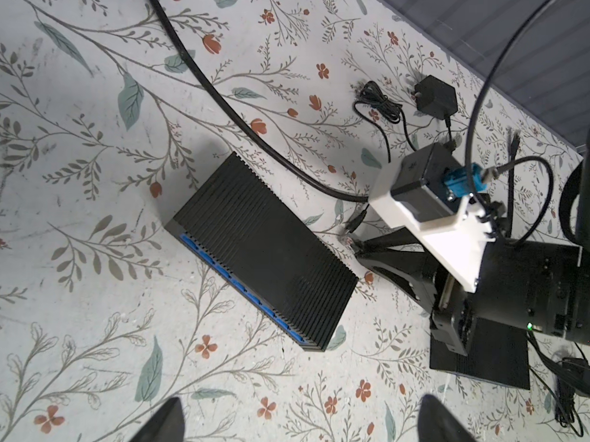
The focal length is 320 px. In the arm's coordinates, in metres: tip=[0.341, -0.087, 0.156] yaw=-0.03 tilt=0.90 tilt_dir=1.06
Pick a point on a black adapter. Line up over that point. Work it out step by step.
Black adapter: at (436, 95)
Going straight down, the gripper lands at: (186, 374)
Error right in the picture ≈ 0.260 m
Error up in the picture ≈ 0.285 m
Picture right, in the arm's axes = (cos(yaw), sin(yaw)) = (cos(-0.03), sin(-0.03)) = (1.000, -0.030)
Picture up, in the arm's axes = (-sin(yaw), cos(yaw)) = (0.030, 1.000)
Move = error right × picture right + error up × picture up = 0.260 × (1.000, -0.030) + 0.285 × (0.030, 1.000) = (0.269, 0.277) m
New position = tip + move = (0.341, -0.087) + (0.269, 0.277) = (0.610, 0.190) m
Distance to move = √(0.269² + 0.277²) = 0.386 m
Lined up already (within 0.02 m)? 0.386 ≥ 0.02, so no
